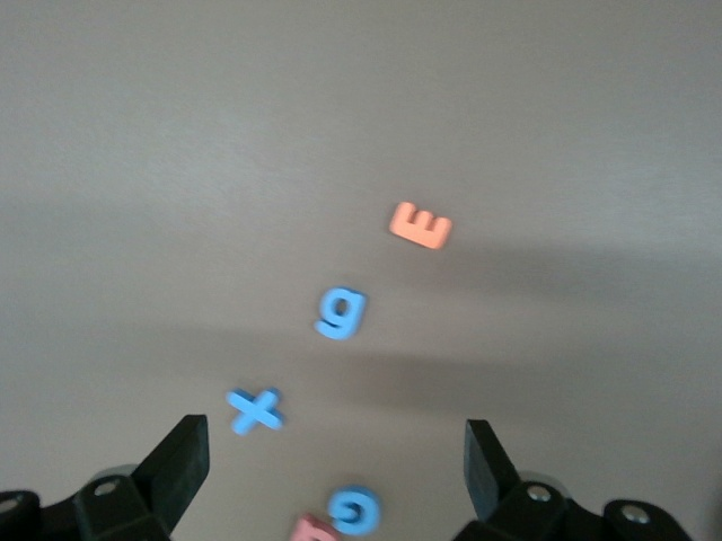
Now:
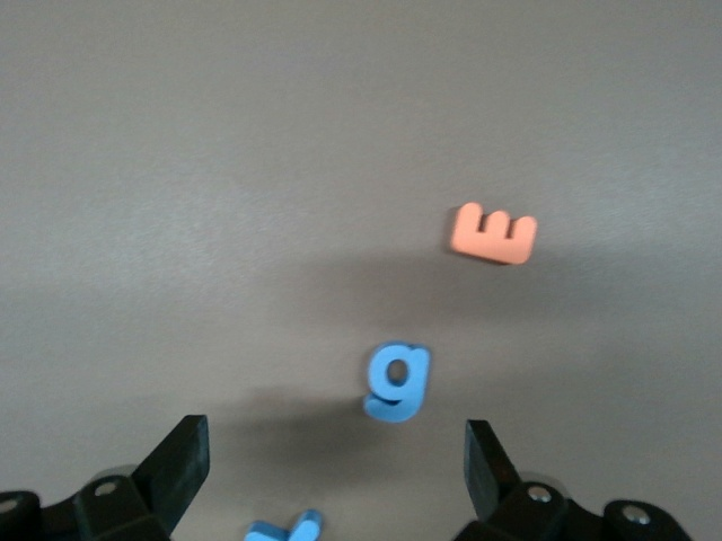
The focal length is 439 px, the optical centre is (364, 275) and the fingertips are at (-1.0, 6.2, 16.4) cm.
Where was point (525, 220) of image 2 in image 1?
[442, 220]
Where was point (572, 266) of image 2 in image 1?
[473, 256]
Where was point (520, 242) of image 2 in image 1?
[438, 234]
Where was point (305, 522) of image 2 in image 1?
[266, 394]
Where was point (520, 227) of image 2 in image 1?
[439, 224]
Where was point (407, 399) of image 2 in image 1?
[347, 325]
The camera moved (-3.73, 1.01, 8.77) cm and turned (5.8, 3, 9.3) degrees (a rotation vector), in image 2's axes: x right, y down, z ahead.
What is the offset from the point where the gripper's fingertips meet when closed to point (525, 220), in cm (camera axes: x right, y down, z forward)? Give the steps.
Same point in image 1: (442, 220)
Lens distortion: small
With the camera's turn undone = (442, 220) rotated by (-5.8, -3, -9.3) degrees = (412, 255)
Disparity in x = 412 - 525 = -113 px
Pixels from centre = 412 - 364 = 48 px
Depth = (focal length · move right - pixels from centre · move ahead) / disparity = (439 · (-3.73) - 48 · 8.77) / (-113) = (-1637.47 - 420.96) / (-113) = -2058.43 / (-113) = 18.2 cm
Right of the camera = (x - centre x) · depth / focal length = (525 - 364) · 18.2 / 439 = 6.7 cm
Down from the camera = (y - centre y) · depth / focal length = (220 - 275) · 18.2 / 439 = -2.3 cm
Offset = (right, down, depth) - fingertips = (6.7, -2.3, 18.2) - (-1.0, 6.2, 16.4) = (7.7, -8.5, 1.8) cm
If I closed now, would that point be between the fingertips? no
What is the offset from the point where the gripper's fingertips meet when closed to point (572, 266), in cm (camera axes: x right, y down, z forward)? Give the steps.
Same point in image 1: (473, 256)
Lens distortion: small
With the camera's turn undone = (473, 256) rotated by (-5.8, -3, -9.3) degrees = (448, 285)
Disparity in x = 448 - 572 = -124 px
Pixels from centre = 448 - 364 = 84 px
Depth = (focal length · move right - pixels from centre · move ahead) / disparity = (439 · (-3.73) - 84 · 8.77) / (-124) = (-1637.47 - 736.68) / (-124) = -2374.15 / (-124) = 19.1 cm
Right of the camera = (x - centre x) · depth / focal length = (572 - 364) · 19.1 / 439 = 9.0 cm
Down from the camera = (y - centre y) · depth / focal length = (266 - 275) · 19.1 / 439 = -0.4 cm
Offset = (right, down, depth) - fingertips = (9.0, -0.4, 19.1) - (-1.0, 6.2, 16.4) = (10.0, -6.6, 2.7) cm
If I closed now, would that point be between the fingertips? no
